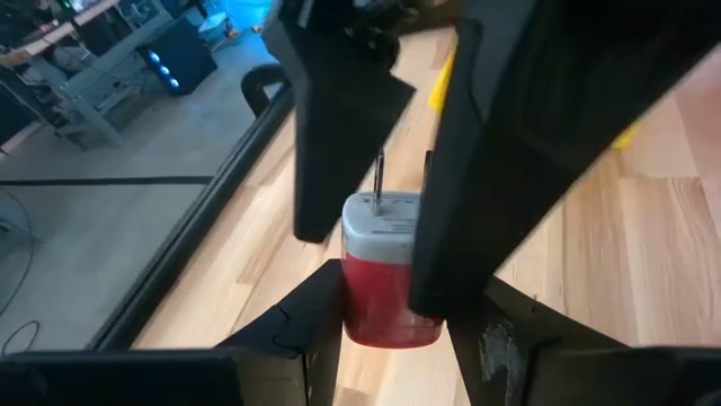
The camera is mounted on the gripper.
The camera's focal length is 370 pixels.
Q: Out of the point at (319, 277) and the point at (489, 82), which one is the farther away?
A: point at (319, 277)
Q: Is it the small red-and-white plug adapter @ (384, 259) or the point at (276, 201) that's farther from the camera?
A: point at (276, 201)
Q: What's the depth of the point at (530, 319) in this frame in m? Number only.
A: 0.067
Q: The point at (254, 128): less than 0.6 meters from camera? (yes/no)
A: yes
Q: Of the two, the point at (537, 168) and the point at (186, 151), which one is farther back?
A: point at (186, 151)
